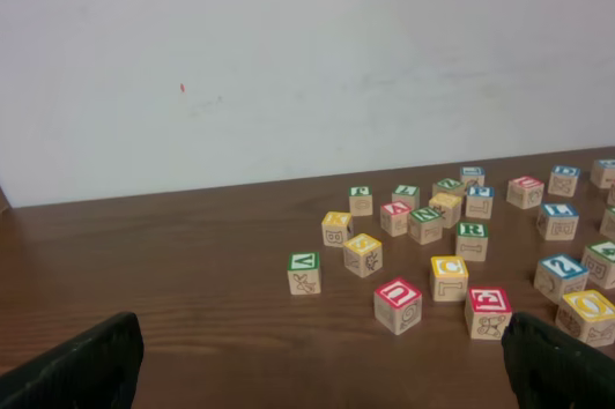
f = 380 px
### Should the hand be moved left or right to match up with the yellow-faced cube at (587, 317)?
It's right for the yellow-faced cube at (587, 317).

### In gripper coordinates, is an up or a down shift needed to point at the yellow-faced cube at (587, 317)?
Move down.

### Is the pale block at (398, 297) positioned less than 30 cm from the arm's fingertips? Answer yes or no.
Yes.

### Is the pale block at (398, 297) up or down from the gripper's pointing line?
The gripper should go down.

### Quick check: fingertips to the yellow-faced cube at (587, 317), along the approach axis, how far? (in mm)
141 mm ahead.

